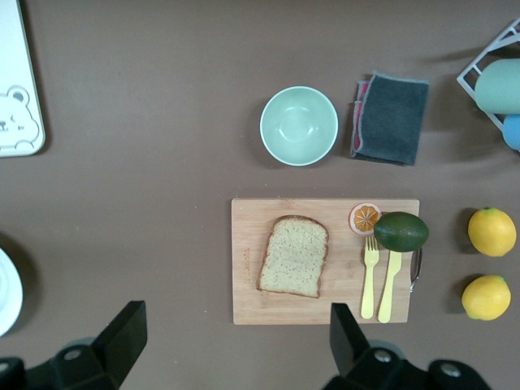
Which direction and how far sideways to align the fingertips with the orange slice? Right: 19.7 centimeters.
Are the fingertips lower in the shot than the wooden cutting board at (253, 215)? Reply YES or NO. YES.
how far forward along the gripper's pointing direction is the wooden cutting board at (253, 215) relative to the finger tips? 38.8 centimeters.
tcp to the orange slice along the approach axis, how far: 38.6 centimeters.
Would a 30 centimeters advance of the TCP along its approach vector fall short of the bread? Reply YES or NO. YES.
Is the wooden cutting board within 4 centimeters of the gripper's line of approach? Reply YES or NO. YES.
